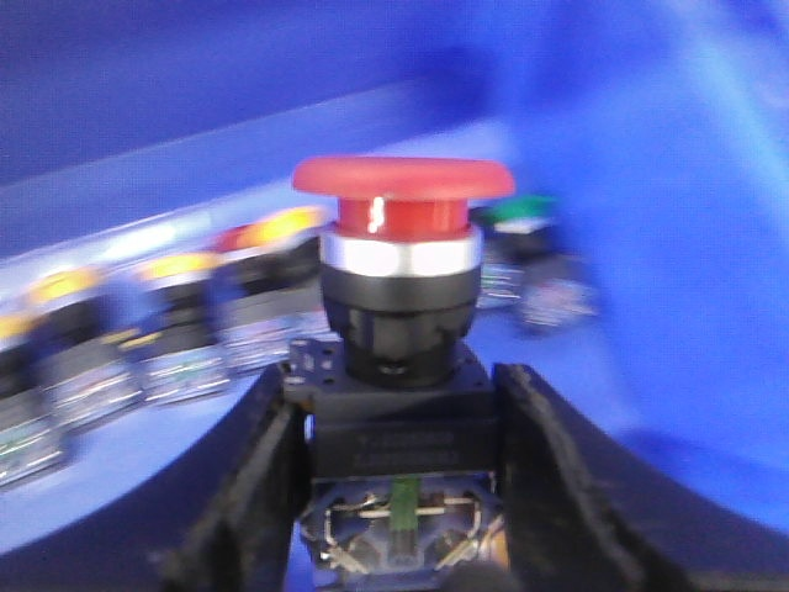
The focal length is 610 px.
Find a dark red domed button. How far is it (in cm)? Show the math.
Location: (396, 197)
Opposite edges: (401, 239), (404, 158)
Apparent size = √((404 − 401)² + (239 − 158)²) = 81 px
Actual size ≈ 1.3 cm
Depth = focal length × actual size / apparent size = 610 × 1.3 / 81 = 9.8 cm
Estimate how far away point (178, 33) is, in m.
0.28
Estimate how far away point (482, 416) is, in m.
0.10
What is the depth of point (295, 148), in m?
0.36
